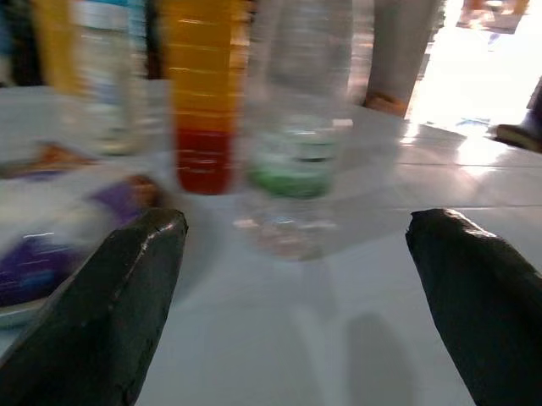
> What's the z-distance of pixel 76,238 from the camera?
17.1 cm.
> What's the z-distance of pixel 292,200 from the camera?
22.1 cm.
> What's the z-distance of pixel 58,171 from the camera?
20.8 cm.
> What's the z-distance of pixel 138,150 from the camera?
34.5 cm.
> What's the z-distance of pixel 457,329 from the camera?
7.6 cm.
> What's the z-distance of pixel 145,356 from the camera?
7.1 cm.
